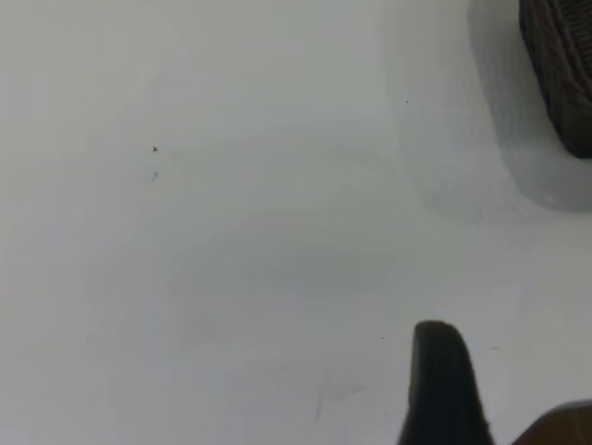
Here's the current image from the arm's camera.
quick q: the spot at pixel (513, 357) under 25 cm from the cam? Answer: No
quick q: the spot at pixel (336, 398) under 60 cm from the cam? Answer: Yes
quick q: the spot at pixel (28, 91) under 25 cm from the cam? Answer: No
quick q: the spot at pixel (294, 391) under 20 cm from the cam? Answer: No
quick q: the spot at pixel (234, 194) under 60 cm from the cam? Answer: Yes
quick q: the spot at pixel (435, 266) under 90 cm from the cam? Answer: Yes
